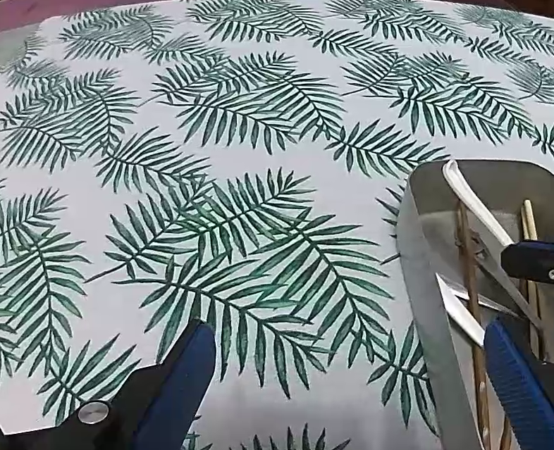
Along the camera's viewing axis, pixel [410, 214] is 25.8 cm out.
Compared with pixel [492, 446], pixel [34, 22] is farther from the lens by 70.8 cm.
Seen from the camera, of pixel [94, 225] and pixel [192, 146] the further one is pixel [192, 146].
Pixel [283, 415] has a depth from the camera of 22.9 cm.
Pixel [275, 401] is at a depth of 23.4 cm.
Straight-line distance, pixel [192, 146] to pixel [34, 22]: 89.9 cm.
